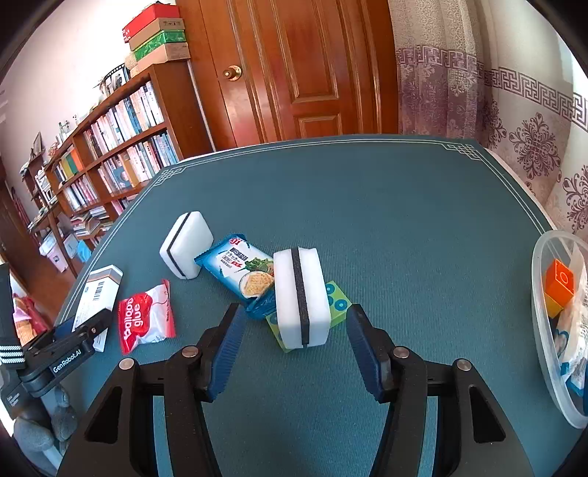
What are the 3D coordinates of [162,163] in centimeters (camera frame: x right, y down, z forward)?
(-63.3, -40.7, 89.6)

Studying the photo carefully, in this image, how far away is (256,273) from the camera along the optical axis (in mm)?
185

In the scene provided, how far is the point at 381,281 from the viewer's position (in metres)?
0.182

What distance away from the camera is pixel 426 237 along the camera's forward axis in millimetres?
203

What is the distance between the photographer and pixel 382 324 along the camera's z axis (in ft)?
0.510

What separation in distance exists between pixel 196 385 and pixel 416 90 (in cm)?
63.3

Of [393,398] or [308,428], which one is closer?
[393,398]

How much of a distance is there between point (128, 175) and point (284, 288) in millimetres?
1222

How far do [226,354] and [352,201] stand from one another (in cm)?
22.6

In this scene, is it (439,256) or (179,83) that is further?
(179,83)

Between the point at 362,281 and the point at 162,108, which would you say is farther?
the point at 162,108

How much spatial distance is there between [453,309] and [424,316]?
2.8 cm

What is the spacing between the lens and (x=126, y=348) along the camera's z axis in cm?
14.9

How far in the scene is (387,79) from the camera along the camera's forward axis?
2.103 ft

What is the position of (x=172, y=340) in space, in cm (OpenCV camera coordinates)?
(-11.3, 8.5, 17.4)

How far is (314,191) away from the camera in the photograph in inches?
11.32

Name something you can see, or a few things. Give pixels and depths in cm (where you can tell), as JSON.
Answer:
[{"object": "clear plastic container", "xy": [537, 323]}, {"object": "wooden door", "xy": [301, 73], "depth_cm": 68.5}, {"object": "orange block", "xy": [559, 284]}, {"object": "curtain", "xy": [515, 128]}, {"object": "green block", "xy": [340, 303], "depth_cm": 16.0}]

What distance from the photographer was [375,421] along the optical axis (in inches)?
4.24
